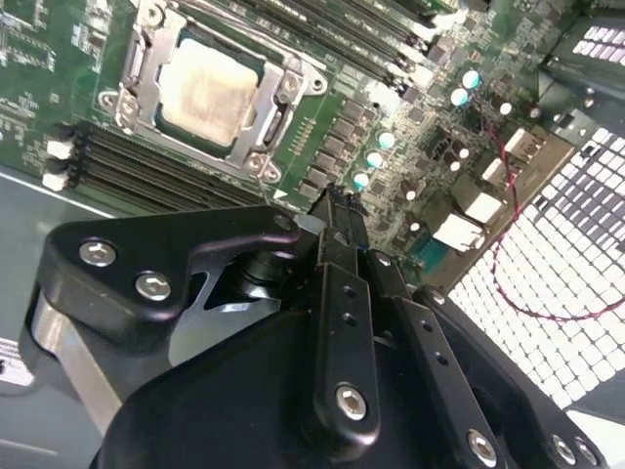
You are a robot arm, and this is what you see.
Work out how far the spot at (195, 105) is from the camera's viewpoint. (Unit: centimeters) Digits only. 19.4
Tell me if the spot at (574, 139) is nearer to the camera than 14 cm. No.
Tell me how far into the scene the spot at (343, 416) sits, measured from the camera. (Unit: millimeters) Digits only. 59
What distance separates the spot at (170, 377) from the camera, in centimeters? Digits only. 6.1
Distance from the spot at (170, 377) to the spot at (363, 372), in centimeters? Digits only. 3.3
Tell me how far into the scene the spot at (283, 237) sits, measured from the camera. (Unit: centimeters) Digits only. 10.5
